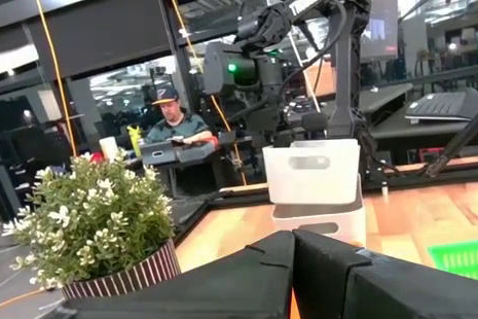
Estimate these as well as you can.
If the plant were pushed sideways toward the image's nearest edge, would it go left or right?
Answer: left
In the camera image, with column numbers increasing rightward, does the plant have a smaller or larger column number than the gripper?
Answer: smaller
